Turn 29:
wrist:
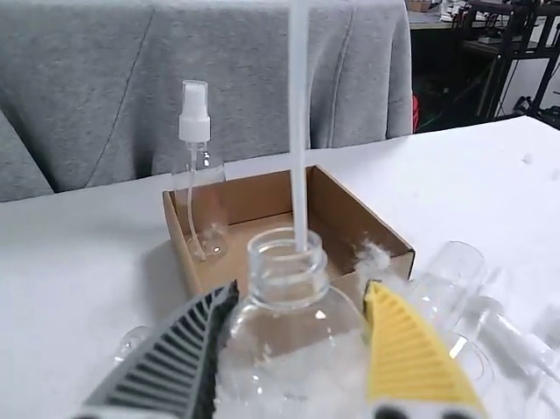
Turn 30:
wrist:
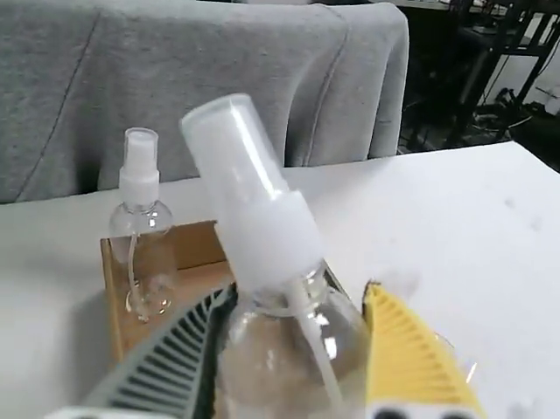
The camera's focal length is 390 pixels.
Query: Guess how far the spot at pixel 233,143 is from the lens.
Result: 11.8 centimetres
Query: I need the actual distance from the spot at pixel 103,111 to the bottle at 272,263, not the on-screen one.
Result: 29.6 centimetres
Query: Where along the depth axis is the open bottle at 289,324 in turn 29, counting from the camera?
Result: 10.2 centimetres
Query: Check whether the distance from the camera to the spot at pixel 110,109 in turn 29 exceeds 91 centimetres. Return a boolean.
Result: False
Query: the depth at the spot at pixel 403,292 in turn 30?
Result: 36.4 centimetres
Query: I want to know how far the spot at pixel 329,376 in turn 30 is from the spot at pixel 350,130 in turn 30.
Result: 40.4 centimetres
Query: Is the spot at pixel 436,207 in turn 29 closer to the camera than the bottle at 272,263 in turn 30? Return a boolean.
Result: False
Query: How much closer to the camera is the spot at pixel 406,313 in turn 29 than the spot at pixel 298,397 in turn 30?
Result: 2.3 centimetres
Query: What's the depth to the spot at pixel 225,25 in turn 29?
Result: 39.5 centimetres
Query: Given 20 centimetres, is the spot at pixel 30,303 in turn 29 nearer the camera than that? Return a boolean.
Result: False
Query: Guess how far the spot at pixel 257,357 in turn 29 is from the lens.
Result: 10.1 centimetres
